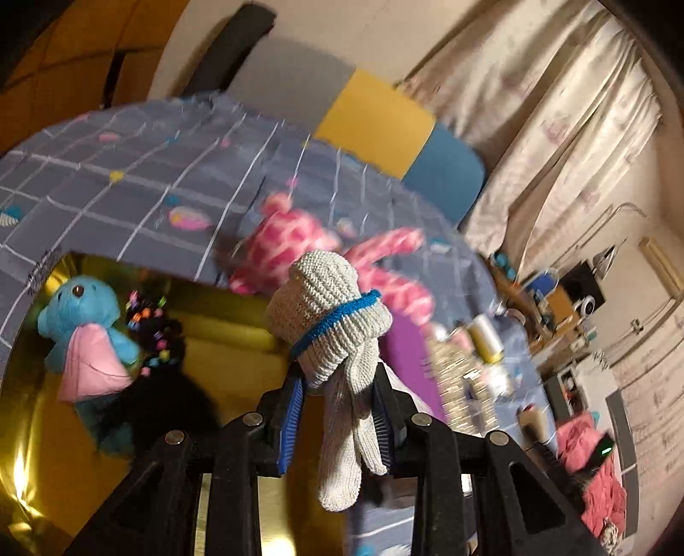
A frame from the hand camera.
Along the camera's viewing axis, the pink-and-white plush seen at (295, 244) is 25.3 cm out.
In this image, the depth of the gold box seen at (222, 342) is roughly 24.9 cm.
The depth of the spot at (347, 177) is 67.3 cm.
